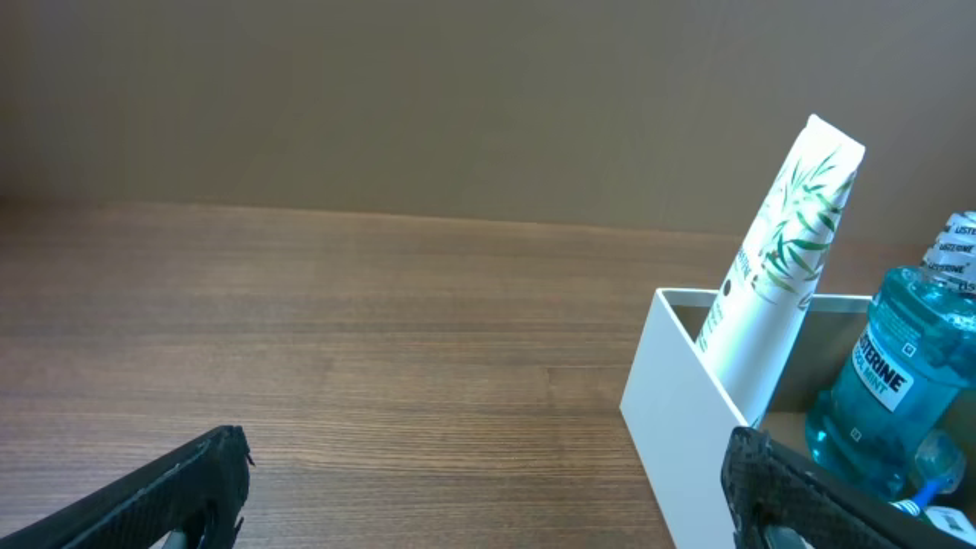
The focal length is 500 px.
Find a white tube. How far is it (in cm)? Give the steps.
Location: (757, 313)
Opposite edges: (739, 251), (817, 283)
Span in the image = sqrt((817 - 739)^2 + (283 - 251)^2) = 84 px
True span ≈ 4.1 cm
Depth = focal length * true span / span in the image = 500 * 4.1 / 84 = 24.4 cm
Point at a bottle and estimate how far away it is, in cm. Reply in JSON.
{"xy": [906, 372], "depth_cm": 25.5}
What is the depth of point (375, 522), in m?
0.262
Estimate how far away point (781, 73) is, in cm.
55.1
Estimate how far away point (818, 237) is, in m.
0.199
